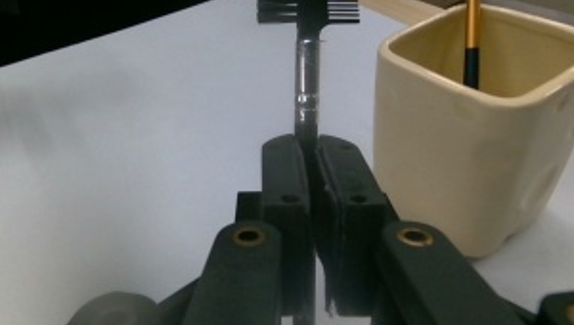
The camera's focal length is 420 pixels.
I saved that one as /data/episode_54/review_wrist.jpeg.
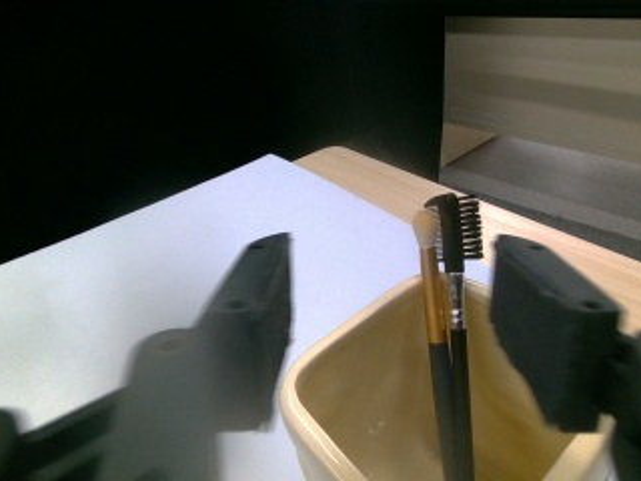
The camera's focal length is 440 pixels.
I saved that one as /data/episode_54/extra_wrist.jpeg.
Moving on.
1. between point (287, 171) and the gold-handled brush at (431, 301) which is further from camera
point (287, 171)
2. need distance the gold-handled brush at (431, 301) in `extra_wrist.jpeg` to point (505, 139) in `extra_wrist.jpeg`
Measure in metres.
~2.018 m
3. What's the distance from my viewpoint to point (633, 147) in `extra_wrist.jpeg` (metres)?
~1.133 m
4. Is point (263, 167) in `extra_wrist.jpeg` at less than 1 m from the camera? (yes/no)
yes
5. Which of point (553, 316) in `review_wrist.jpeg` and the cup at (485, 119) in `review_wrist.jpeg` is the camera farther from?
the cup at (485, 119) in `review_wrist.jpeg`
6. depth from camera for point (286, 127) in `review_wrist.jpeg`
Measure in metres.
~0.351 m
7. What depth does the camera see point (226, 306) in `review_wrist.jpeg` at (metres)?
~0.051 m
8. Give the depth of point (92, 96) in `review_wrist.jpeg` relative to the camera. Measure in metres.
~0.421 m
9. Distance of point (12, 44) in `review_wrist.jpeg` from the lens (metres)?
~0.718 m
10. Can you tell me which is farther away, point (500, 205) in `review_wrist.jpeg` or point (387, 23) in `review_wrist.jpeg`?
point (387, 23) in `review_wrist.jpeg`
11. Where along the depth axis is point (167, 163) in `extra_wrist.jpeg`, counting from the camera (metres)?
~0.798 m
